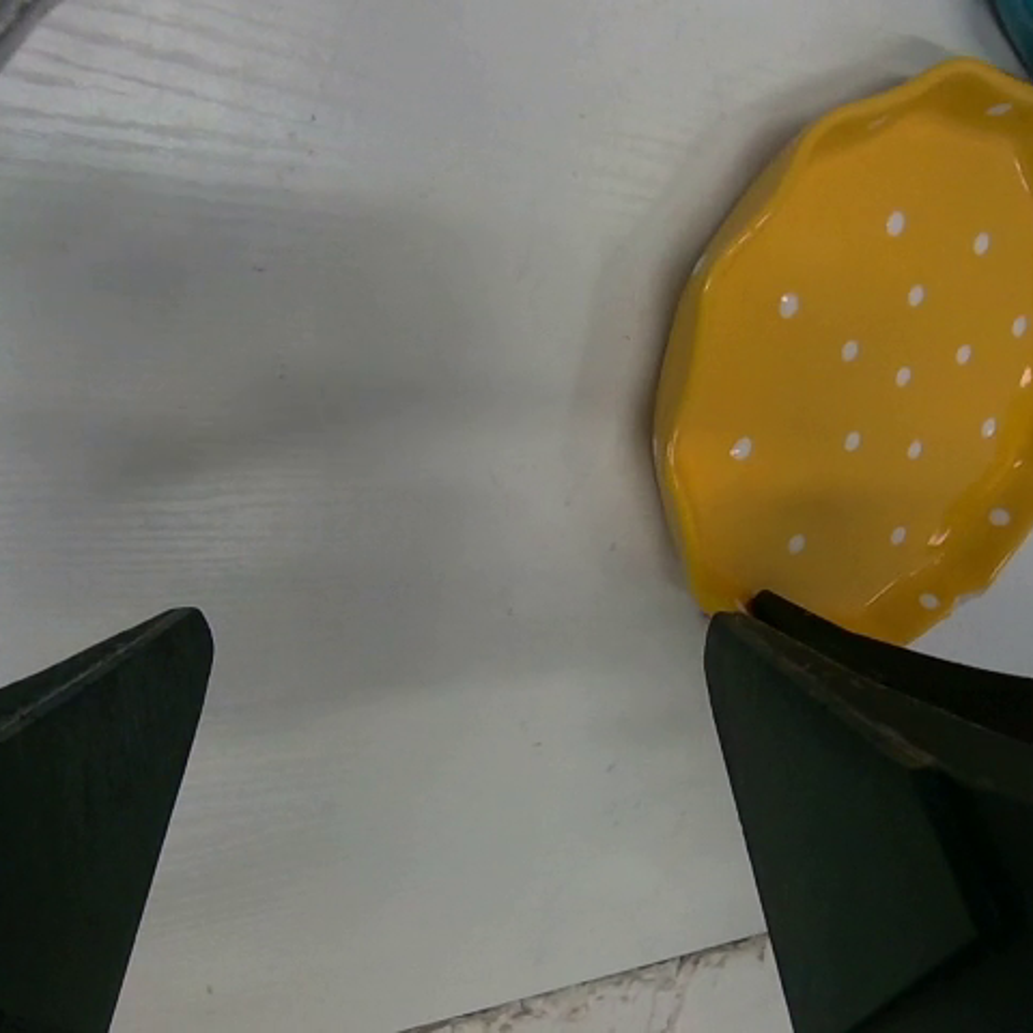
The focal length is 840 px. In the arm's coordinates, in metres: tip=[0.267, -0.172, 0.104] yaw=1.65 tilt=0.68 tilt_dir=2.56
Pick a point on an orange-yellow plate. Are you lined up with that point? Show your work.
Orange-yellow plate: at (892, 354)
Going straight down, the gripper lands at: (321, 487)
Error right in the image ≈ 0.189 m
Error up in the image ≈ 0.025 m
Image right, in the arm's axes = (cos(yaw), sin(yaw)) = (cos(1.65), sin(1.65)) = (-0.079, 0.997)
Image up, in the arm's axes = (-sin(yaw), cos(yaw)) = (-0.997, -0.079)
Move = error right × image right + error up × image up = 0.189 × (-0.079, 0.997) + 0.025 × (-0.997, -0.079) = (-0.040, 0.186) m
Goal = tip + move = (0.267, -0.172) + (-0.040, 0.186) = (0.227, 0.014) m
Distance to move = √((-0.040)² + 0.186²) = 0.190 m
Lined up (within 0.02 m)? 0.190 ≥ 0.02, so no
